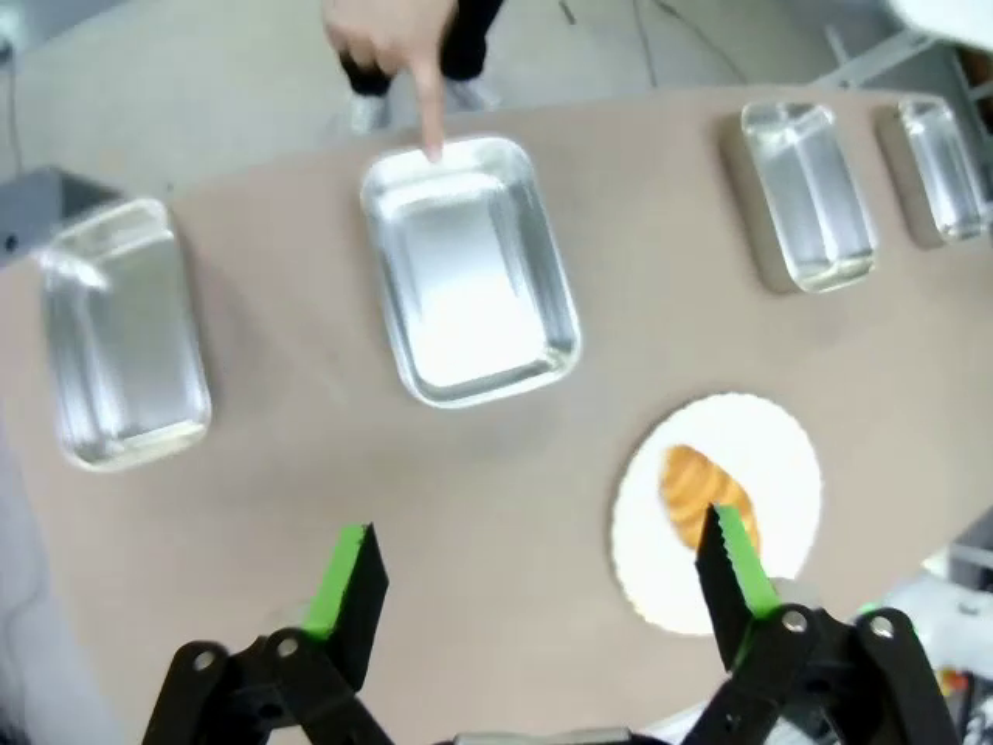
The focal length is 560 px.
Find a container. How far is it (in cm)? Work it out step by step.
Position in the image: (467, 272)
Edge pixels: (443, 153), (499, 397)
Apparent span = sqrt((499 - 443)**2 + (397 - 153)**2) = 250 px
True span ~ 19.5 cm
Distance from the camera = focal length * true span / apparent span = 560 * 19.5 / 250 = 43.7 cm
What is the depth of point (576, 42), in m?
1.380
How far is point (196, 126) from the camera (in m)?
1.108
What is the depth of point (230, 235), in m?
0.402
